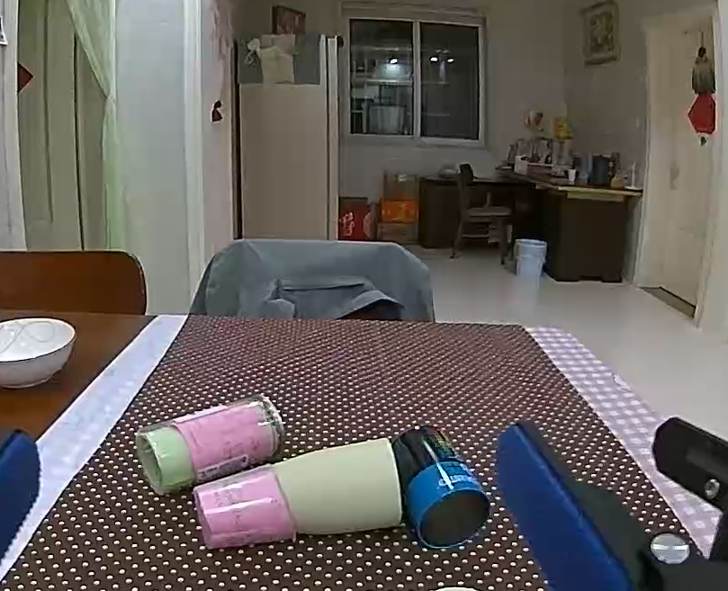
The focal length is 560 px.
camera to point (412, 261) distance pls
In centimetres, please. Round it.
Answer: approx. 120 centimetres
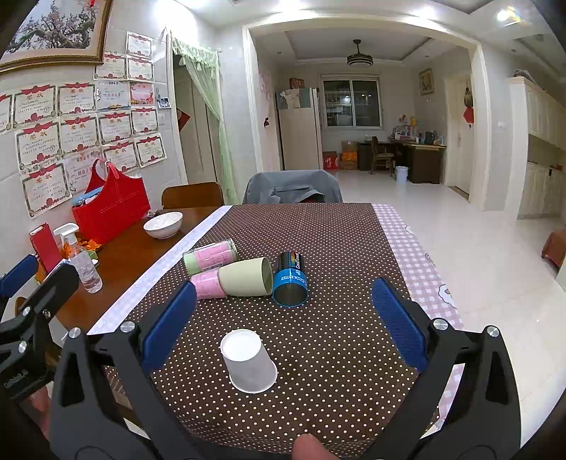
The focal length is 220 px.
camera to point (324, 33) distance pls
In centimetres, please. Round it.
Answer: approx. 255 centimetres
